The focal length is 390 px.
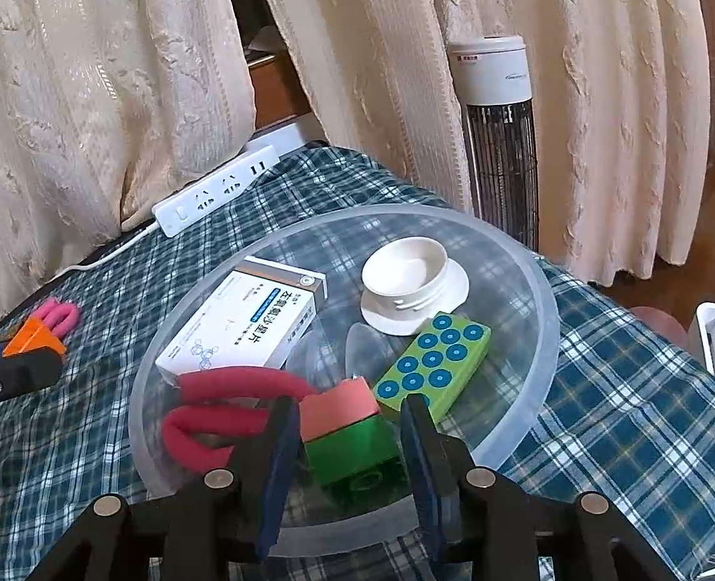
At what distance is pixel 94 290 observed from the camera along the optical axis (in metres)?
0.41

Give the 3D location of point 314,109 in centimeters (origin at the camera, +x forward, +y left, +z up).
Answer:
(52.2, 6.3, 26.7)

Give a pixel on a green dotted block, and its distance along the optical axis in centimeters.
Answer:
(434,366), 16.7 centimeters

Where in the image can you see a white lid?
(412, 285)

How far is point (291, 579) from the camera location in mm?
116

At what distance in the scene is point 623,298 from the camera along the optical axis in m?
1.05

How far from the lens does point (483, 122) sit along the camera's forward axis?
0.51 m

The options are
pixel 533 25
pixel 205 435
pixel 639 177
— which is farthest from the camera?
pixel 639 177

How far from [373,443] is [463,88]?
510 mm

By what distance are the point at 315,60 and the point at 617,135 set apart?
0.75m

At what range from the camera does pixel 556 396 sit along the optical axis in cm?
14.9

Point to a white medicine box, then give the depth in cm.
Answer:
(250, 316), 21.8 cm

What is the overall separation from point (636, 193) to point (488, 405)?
109.2 cm

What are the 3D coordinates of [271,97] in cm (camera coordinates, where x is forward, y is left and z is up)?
(54.0, 13.3, 30.3)

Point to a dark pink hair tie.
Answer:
(219, 410)

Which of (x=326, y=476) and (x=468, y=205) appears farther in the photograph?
(x=468, y=205)

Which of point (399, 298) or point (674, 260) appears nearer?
point (399, 298)

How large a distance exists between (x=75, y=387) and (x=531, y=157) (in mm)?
687

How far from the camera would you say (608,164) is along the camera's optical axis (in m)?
0.79

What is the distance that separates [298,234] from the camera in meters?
0.28

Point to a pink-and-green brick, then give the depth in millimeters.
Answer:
[350, 432], 133 millimeters

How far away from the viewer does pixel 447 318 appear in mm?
188
